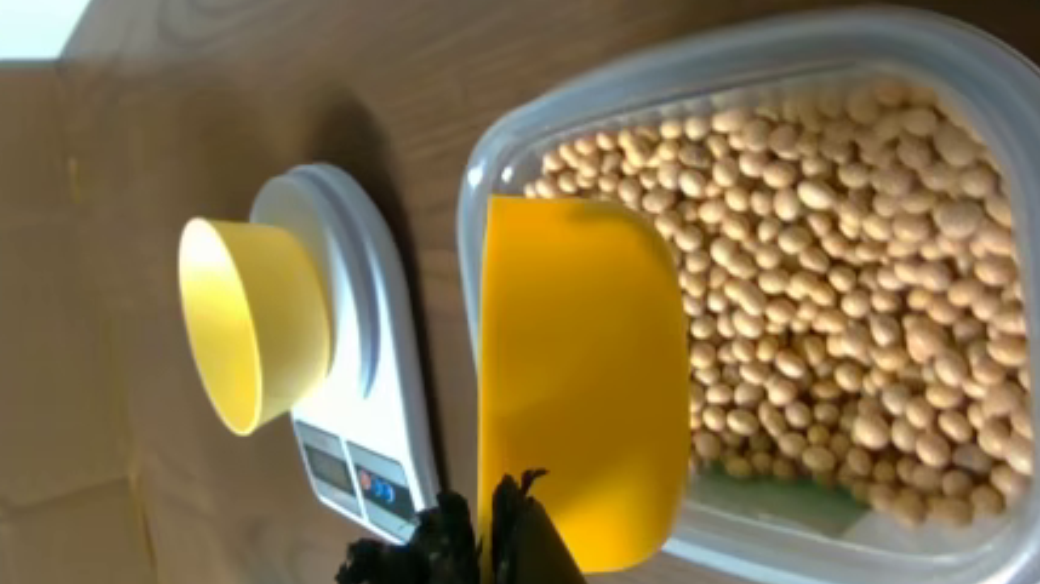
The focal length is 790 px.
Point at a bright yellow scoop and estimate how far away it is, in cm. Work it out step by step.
Location: (583, 342)
Endpoints: (480, 382), (683, 386)
Apparent span = √((683 − 480)² + (386 − 382)²) = 203 px
True span ≈ 3.2 cm
Depth = focal length × true span / apparent span = 790 × 3.2 / 203 = 12.5 cm
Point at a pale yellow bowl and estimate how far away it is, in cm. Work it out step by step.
Location: (255, 301)
Endpoints: (239, 223), (275, 416)
Apparent span = √((275 − 239)² + (416 − 223)²) = 196 px
True span ≈ 10.1 cm
Depth = focal length × true span / apparent span = 790 × 10.1 / 196 = 40.7 cm
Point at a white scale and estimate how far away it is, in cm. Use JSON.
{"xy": [362, 422], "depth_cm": 44.2}
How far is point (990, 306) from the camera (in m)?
0.153
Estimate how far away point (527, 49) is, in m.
0.314
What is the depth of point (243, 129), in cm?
57.4
